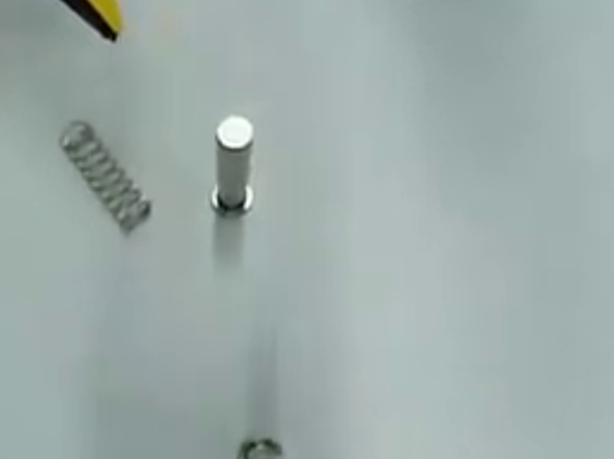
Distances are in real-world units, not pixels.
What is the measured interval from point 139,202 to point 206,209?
0.028m

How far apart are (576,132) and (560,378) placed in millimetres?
137

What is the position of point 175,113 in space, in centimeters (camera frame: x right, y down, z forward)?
(-5.8, -5.3, 21.9)

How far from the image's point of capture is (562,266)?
0.739ft

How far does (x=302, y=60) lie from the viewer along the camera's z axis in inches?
9.41

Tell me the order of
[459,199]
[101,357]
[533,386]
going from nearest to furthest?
[101,357] < [533,386] < [459,199]

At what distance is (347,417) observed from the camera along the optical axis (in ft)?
0.614

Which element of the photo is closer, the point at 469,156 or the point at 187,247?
the point at 187,247

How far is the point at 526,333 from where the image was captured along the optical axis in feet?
0.692

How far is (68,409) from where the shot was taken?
17.1 centimetres

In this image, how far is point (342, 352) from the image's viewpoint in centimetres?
19.5

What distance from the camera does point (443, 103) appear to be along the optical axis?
244mm

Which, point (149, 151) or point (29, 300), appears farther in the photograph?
point (149, 151)

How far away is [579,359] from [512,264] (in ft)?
0.189

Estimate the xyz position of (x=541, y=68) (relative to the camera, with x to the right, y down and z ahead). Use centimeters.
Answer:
(13.9, -9.7, 26.7)

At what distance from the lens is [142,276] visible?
19.3 centimetres

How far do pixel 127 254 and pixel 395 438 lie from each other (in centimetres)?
13.1

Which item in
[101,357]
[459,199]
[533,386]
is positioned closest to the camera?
[101,357]

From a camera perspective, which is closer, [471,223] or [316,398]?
[316,398]

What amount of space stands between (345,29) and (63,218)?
0.547 ft

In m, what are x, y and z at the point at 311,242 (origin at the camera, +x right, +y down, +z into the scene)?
(0.002, 0.005, 0.208)

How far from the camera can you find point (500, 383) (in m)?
0.201
